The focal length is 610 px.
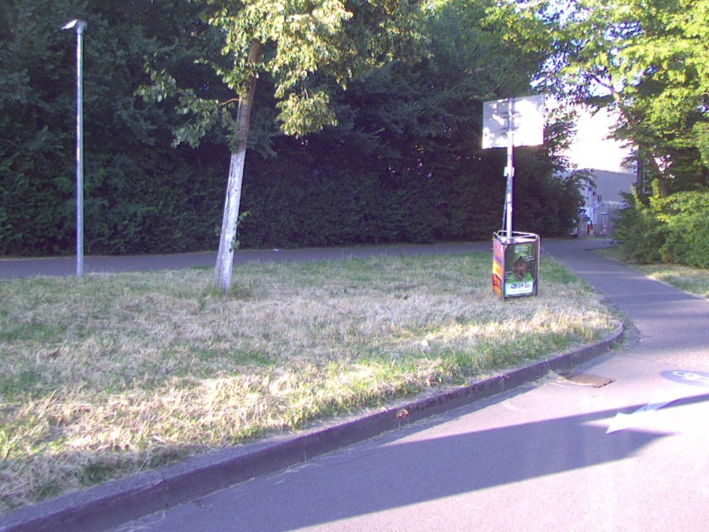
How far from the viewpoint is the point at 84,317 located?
21.7 ft

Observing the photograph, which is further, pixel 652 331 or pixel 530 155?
pixel 530 155

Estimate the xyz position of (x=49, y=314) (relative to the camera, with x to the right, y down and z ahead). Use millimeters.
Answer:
(-3431, 540, 6586)

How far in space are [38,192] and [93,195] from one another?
6.56ft

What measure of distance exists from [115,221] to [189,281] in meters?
7.30

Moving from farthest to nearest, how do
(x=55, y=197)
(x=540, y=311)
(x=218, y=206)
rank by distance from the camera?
(x=218, y=206) → (x=55, y=197) → (x=540, y=311)

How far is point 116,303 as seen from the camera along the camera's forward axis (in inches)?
295

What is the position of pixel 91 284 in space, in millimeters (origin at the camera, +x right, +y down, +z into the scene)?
(-4007, 288, 8970)

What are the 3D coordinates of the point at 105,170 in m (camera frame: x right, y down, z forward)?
(-6.43, -2.35, 15.02)

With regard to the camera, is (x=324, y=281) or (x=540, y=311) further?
(x=324, y=281)

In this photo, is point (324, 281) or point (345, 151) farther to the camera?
point (345, 151)

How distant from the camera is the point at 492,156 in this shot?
97.7ft

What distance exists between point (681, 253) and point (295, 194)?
453 inches

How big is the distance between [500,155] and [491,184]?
170cm

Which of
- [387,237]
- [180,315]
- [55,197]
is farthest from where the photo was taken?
[387,237]

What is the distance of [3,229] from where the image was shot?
546 inches

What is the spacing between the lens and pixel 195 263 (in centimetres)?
1304

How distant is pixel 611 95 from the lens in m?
23.6

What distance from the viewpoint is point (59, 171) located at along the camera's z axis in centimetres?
1473

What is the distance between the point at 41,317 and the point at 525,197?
97.4ft

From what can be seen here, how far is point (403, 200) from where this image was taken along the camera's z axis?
2490 centimetres

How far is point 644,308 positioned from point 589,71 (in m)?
14.4

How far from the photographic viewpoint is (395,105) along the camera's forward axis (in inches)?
854
